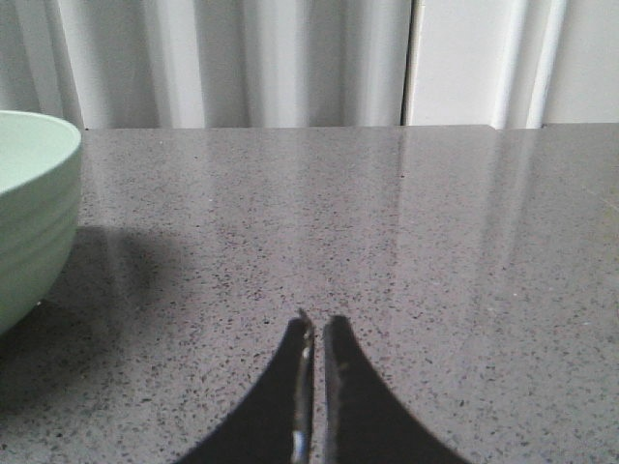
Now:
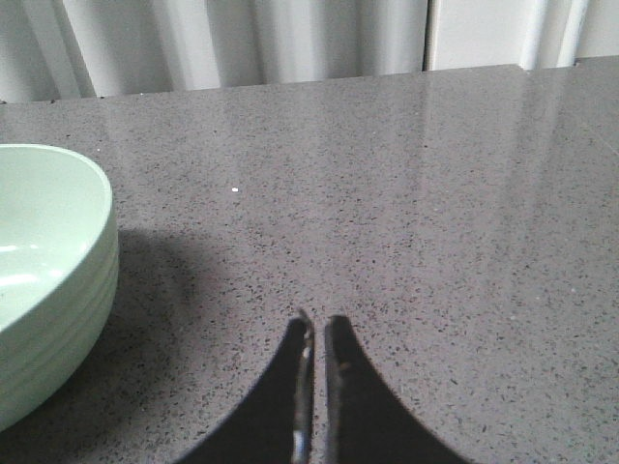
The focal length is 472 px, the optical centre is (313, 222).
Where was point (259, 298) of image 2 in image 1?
[225, 285]
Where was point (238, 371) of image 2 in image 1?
[195, 346]
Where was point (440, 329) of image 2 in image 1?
[415, 316]
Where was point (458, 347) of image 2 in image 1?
[434, 332]
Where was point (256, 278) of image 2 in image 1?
[224, 269]
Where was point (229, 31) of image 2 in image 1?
[219, 75]
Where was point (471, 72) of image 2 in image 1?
[446, 128]
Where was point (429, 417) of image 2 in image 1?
[402, 391]
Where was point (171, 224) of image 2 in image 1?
[140, 224]
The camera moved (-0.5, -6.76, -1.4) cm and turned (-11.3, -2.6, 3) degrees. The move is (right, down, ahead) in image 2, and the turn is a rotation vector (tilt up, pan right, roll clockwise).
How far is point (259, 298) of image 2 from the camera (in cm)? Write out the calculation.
In image 1: (225, 285)
Lens distortion: small
Corrected for the turn = (225, 285) rotated by (11.3, 2.6, -3) degrees = (249, 195)
Disparity in y = 195 - 298 = -103 px
Pixels from centre = 195 - 222 = -27 px
Depth = (focal length * move down - pixels from centre * move ahead) / disparity = (472 * (-6.76) - (-27) * (-1.4)) / (-103) = (-3190.72 - 37.8) / (-103) = -3228.52 / (-103) = 31.3 cm
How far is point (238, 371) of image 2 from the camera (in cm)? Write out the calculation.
In image 1: (195, 346)
Lens distortion: small
Corrected for the turn = (195, 346) rotated by (11.3, 2.6, -3) degrees = (225, 255)
Disparity in y = 255 - 371 = -116 px
Pixels from centre = 255 - 222 = 33 px
Depth = (focal length * move down - pixels from centre * move ahead) / disparity = (472 * (-6.76) - 33 * (-1.4)) / (-116) = (-3190.72 - (-46.2)) / (-116) = -3144.52 / (-116) = 27.1 cm
